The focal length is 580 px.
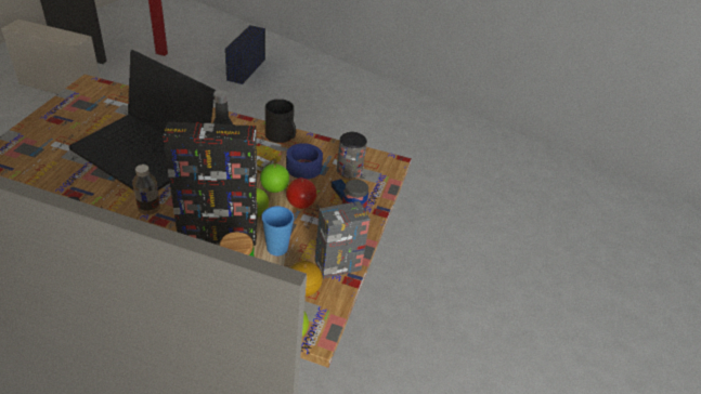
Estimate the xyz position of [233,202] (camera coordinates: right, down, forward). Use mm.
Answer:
(-263, 13, 1278)

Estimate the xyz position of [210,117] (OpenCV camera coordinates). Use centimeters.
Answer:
(-37.7, -21.4, 153.8)

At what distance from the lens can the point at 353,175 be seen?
5.230ft

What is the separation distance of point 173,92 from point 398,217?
4.941 ft

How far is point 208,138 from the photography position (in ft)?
3.806

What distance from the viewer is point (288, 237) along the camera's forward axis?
133.0cm

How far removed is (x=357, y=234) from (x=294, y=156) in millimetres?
444

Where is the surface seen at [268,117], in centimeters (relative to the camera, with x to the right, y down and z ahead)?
(-23.7, -22.8, 165.1)

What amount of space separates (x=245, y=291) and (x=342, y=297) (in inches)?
24.91

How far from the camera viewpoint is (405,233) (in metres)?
2.763

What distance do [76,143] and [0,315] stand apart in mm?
761

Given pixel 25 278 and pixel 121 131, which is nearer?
pixel 25 278

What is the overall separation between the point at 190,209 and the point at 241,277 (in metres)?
0.673

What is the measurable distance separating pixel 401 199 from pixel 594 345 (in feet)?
3.548

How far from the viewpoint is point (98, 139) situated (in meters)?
1.605

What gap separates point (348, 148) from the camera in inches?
60.44

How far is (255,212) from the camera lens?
4.266 ft

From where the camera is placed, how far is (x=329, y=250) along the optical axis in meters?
1.260

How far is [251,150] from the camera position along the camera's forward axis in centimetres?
118.7
